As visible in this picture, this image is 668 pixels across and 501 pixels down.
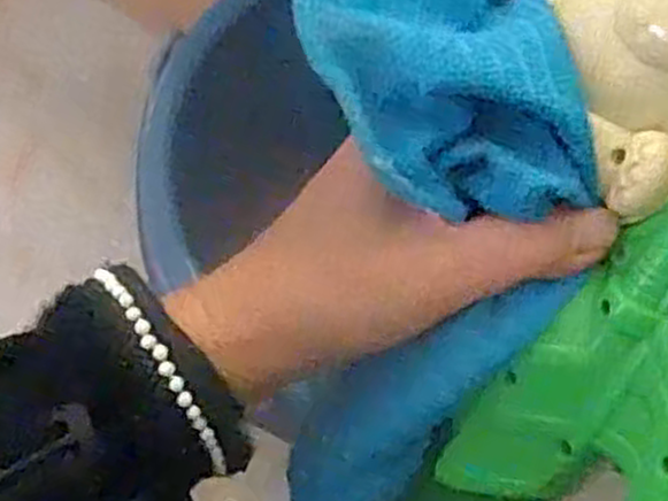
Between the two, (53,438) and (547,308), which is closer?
(547,308)

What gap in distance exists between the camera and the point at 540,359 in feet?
0.835

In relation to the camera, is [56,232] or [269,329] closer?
[269,329]

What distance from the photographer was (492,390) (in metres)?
0.260

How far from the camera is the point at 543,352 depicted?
0.254m

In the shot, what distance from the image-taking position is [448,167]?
0.239 meters

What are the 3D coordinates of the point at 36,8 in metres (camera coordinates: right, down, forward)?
(-0.297, -0.243, 0.913)

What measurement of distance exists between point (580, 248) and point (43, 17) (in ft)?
2.578

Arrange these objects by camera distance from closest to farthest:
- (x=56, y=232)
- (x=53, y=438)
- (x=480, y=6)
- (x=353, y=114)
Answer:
(x=353, y=114) → (x=480, y=6) → (x=53, y=438) → (x=56, y=232)

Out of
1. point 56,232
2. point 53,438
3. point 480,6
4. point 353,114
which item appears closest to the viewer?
point 353,114

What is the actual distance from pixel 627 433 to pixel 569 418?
0.017 m

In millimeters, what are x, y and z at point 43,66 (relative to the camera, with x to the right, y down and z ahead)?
(-286, -182, 901)

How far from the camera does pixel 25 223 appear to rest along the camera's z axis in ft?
2.881

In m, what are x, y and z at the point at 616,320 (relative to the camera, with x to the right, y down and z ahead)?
(0.078, 0.019, 0.247)

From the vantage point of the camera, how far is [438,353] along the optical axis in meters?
0.255

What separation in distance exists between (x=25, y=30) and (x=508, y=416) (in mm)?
781

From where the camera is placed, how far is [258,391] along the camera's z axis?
0.258 metres

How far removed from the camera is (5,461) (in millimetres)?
341

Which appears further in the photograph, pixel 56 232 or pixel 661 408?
pixel 56 232

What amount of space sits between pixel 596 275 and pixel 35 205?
730 millimetres

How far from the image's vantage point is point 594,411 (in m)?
0.257

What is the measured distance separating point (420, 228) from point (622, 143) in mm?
60
